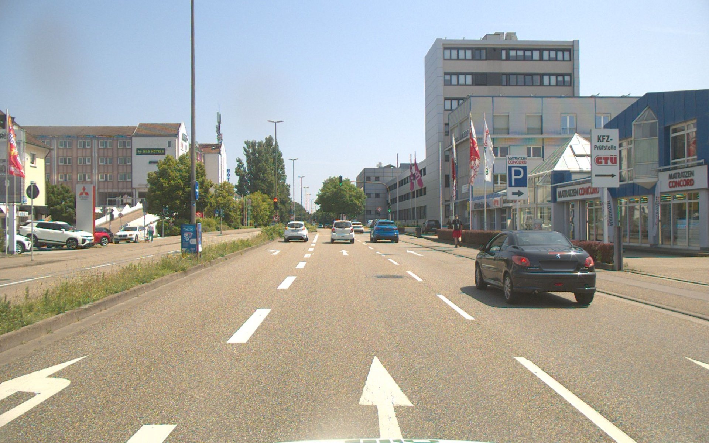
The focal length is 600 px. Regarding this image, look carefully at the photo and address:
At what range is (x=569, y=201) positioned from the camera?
3957 centimetres

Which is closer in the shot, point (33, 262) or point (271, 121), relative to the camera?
point (33, 262)

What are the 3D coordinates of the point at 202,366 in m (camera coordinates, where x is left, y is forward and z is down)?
(1.69, 6.41, 1.52)

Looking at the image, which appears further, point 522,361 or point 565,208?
point 565,208

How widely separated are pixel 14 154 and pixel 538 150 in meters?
50.2

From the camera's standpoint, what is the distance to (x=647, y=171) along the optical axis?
29013mm

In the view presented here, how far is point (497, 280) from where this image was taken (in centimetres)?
1277

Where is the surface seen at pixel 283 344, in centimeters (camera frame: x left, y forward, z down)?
(97, 752, 152)

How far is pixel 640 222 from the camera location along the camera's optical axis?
101 feet

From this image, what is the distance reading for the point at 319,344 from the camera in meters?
7.44

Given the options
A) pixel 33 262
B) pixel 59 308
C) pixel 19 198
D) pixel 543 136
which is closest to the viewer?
pixel 59 308

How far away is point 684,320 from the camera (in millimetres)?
9485

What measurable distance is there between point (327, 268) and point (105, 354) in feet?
42.3

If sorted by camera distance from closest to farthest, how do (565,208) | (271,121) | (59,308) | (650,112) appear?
(59,308) → (650,112) → (565,208) → (271,121)

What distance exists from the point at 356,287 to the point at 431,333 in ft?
18.9

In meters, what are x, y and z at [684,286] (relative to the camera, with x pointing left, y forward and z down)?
(-7.26, 13.37, 1.47)

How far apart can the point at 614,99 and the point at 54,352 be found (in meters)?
66.9

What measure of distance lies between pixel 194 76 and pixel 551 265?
43.5 ft

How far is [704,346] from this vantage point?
7.64 meters

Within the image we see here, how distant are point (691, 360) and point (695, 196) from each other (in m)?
23.9

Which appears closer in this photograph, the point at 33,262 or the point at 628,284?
the point at 628,284

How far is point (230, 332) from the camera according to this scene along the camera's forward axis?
8.19 meters

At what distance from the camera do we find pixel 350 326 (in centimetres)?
874
